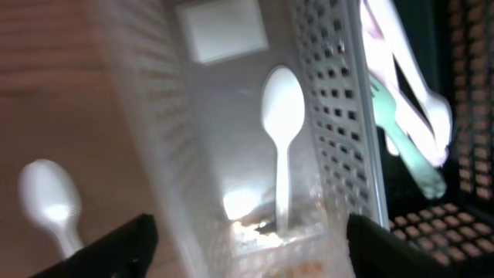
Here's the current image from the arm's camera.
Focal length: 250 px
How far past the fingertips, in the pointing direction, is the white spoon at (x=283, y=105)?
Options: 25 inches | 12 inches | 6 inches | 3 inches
6 inches

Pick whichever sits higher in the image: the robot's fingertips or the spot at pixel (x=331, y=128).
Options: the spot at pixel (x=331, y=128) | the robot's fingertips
the spot at pixel (x=331, y=128)

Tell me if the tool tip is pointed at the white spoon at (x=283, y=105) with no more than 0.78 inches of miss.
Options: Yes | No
No

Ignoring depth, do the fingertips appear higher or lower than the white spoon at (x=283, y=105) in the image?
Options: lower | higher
lower

